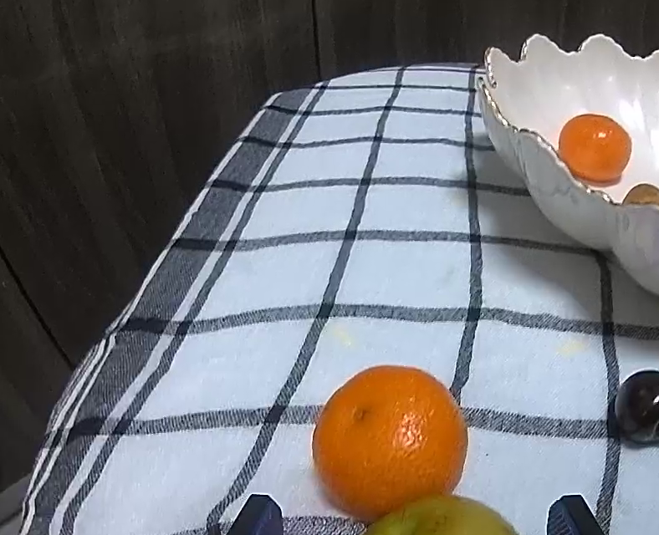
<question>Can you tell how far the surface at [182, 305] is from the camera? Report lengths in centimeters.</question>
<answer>Around 22.8 cm.</answer>
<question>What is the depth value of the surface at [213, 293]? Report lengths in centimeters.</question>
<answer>Estimated at 23.3 cm.</answer>
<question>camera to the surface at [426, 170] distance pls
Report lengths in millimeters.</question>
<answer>Roughly 300 mm from the viewpoint.</answer>
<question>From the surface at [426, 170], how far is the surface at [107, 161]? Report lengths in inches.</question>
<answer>Approximately 13.9 in.</answer>
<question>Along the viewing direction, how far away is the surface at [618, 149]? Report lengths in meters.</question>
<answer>The surface at [618, 149] sits about 0.258 m away.</answer>
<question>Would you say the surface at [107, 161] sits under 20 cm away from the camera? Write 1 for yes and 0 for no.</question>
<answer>0</answer>
